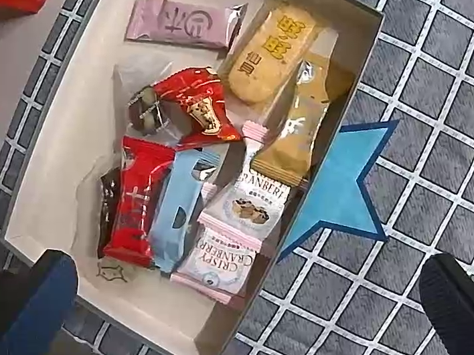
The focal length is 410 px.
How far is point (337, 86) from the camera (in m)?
0.278
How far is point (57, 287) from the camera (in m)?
0.089
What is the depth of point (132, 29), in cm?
30.7
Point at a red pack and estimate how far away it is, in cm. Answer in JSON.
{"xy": [138, 207], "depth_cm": 27.1}
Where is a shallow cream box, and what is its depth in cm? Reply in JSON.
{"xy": [61, 147], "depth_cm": 31.6}
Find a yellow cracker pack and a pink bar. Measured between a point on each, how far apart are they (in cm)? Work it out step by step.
Yellow cracker pack: pixel (276, 60), depth ≈ 27.8 cm
Pink bar: pixel (185, 23), depth ≈ 29.3 cm
Offset across the image ≈ 7.1 cm
Depth offset = 29.3 - 27.8 = 1.5 cm
Straight-line distance = sqrt(offset across the image^2 + depth offset^2) = sqrt(7.1^2 + 1.5^2) = 7.3 cm
